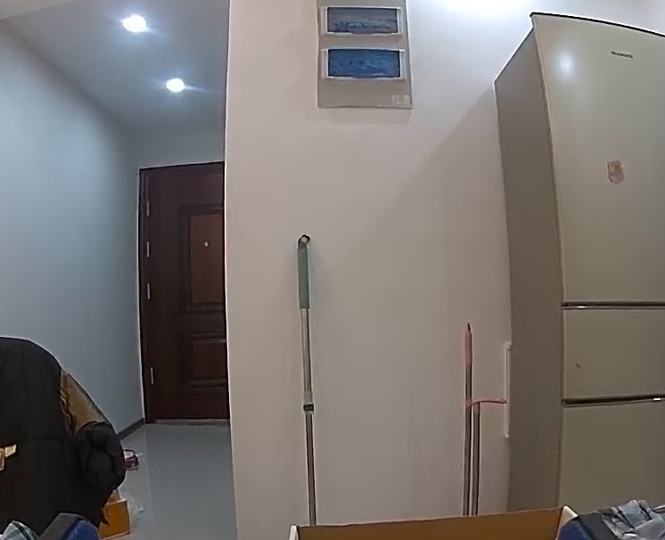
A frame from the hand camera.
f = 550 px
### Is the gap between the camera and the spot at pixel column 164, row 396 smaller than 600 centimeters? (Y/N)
Y.

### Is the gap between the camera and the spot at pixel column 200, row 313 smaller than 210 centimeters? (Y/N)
N.

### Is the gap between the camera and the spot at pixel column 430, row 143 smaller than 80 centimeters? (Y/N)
N.

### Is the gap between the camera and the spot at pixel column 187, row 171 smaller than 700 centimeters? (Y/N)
Y.

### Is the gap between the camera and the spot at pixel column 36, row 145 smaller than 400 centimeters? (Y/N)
Y.

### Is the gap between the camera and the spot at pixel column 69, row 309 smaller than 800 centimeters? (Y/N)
Y.

